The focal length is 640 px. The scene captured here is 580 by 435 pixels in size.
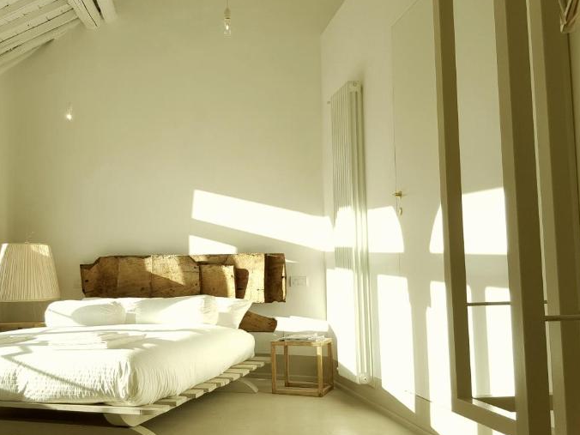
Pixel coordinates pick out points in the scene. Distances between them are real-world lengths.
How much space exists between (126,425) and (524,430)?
8.48ft

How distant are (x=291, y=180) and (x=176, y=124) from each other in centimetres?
130

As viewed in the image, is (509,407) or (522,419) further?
(509,407)

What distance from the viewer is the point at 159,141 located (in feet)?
21.1

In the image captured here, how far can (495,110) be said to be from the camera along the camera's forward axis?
2.93 metres

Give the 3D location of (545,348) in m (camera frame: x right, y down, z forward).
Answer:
(0.44, 0.23, 1.17)

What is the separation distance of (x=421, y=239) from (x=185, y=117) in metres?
3.40

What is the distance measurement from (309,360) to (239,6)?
3.56 meters

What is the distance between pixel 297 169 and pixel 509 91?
5063mm

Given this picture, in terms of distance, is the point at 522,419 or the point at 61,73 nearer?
the point at 522,419

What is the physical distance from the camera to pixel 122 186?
21.0 ft

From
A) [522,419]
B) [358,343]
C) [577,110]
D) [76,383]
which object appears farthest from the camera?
[358,343]

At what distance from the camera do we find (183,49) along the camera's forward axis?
6514 millimetres

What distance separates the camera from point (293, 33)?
6.41m

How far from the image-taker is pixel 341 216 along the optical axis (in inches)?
208

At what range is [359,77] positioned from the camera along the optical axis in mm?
5084

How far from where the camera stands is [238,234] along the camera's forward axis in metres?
6.21

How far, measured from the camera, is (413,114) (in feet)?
12.8

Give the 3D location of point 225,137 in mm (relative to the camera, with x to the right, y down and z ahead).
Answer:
(-643, -789, 6348)

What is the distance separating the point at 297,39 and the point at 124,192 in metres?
2.29

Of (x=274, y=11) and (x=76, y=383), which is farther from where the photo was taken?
(x=274, y=11)

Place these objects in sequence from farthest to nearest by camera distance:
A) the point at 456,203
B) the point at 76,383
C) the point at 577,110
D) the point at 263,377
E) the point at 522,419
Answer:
the point at 263,377 > the point at 76,383 > the point at 577,110 > the point at 456,203 > the point at 522,419

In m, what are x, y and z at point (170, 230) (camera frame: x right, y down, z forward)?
(-1.18, 0.13, 6.28)
